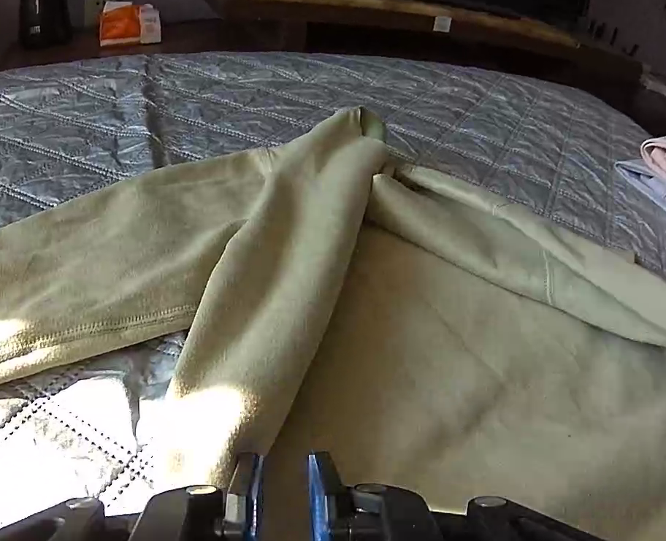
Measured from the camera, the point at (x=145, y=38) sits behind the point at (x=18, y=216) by 739 millimeters.
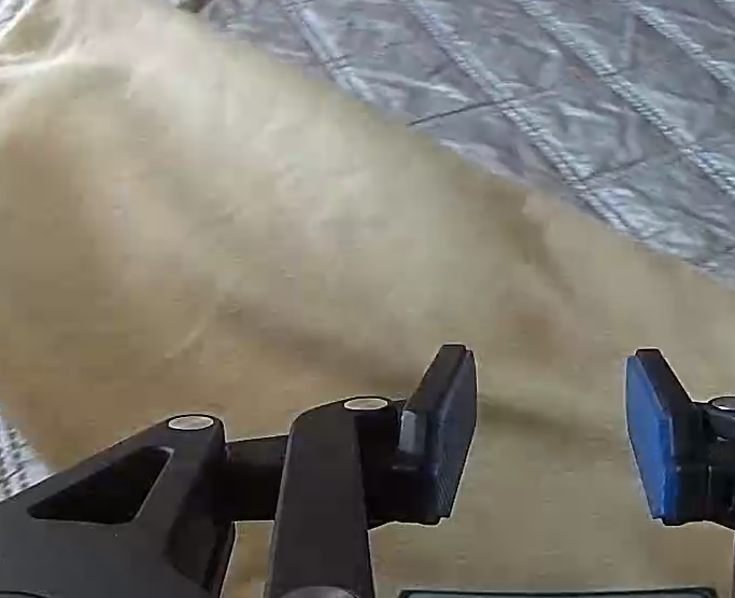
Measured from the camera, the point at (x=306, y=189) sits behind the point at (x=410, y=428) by 144 millimeters.
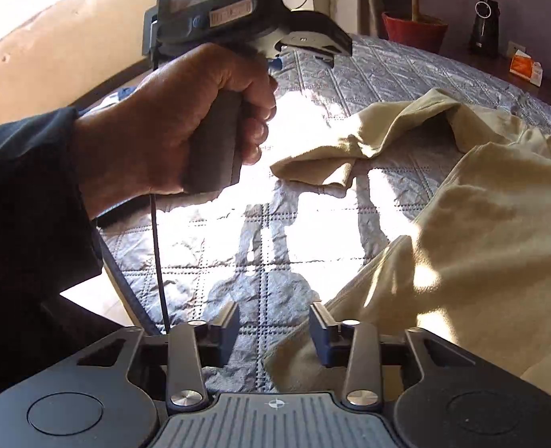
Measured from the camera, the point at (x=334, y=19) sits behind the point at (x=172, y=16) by 907 millimeters.
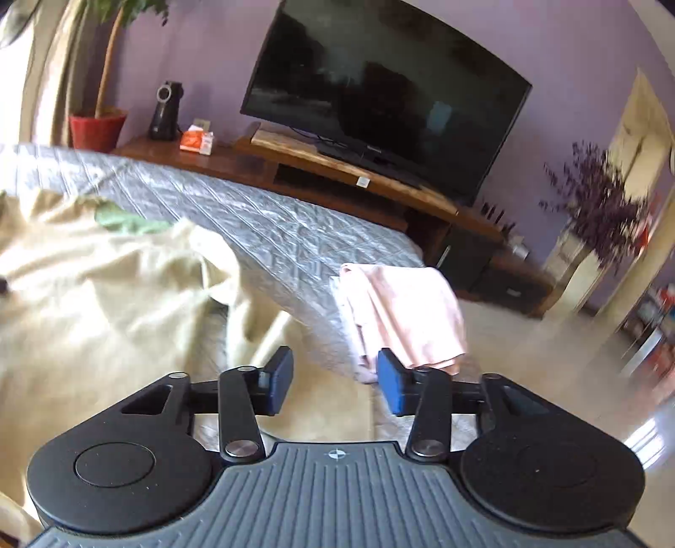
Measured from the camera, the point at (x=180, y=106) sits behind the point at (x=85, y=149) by 355 millimeters.
